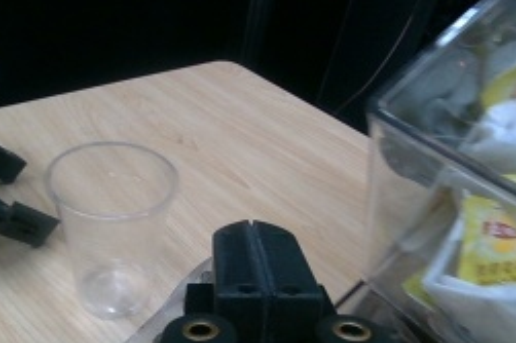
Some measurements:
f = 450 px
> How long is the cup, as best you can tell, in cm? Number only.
10.3
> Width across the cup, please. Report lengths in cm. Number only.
5.6
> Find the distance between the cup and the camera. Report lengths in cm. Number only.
27.5
